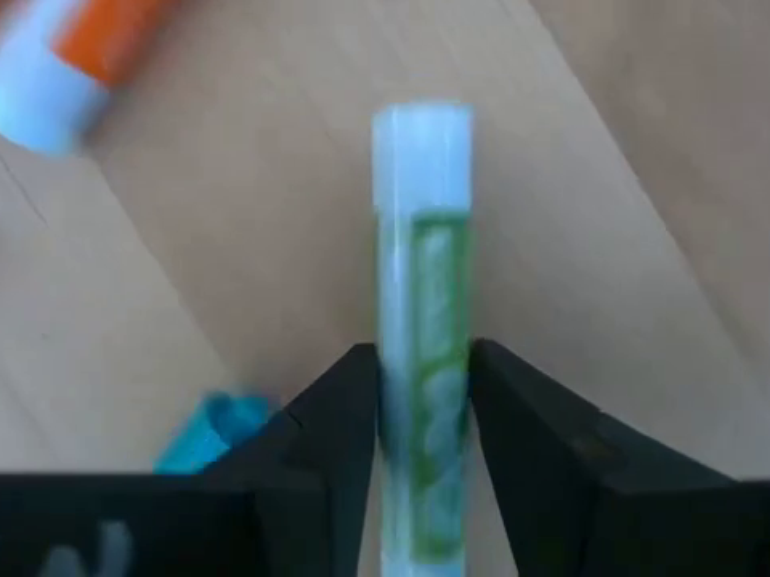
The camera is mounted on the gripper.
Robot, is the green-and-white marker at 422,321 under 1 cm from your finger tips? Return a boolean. False
